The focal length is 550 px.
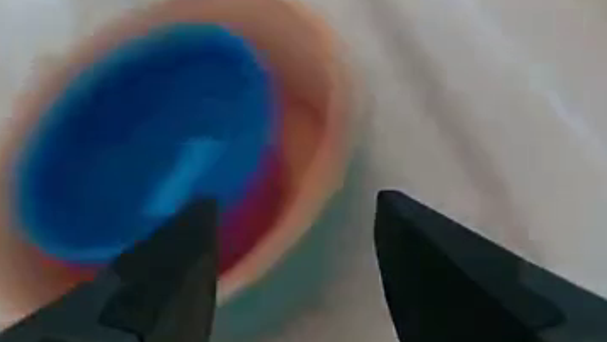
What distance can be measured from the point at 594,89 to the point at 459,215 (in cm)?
8.0

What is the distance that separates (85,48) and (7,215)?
93 millimetres

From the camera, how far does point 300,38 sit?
0.23 meters

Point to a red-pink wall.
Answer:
(257, 208)

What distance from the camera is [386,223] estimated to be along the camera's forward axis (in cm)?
10.3

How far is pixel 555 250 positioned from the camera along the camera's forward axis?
0.21 meters

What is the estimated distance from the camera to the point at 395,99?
270 mm

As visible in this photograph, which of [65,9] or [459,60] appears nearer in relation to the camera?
[459,60]

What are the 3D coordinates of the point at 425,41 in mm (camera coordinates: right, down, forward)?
(62, -66, 283)

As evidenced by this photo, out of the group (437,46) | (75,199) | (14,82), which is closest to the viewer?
(75,199)

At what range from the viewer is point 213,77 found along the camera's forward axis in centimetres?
26.0

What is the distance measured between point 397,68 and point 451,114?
0.134 ft

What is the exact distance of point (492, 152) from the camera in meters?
0.24

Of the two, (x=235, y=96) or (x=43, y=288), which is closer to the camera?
(x=43, y=288)

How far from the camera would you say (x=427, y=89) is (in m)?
0.27

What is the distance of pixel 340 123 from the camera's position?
7.24 inches

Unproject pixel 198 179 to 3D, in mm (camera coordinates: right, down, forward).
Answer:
(-49, 4, 251)
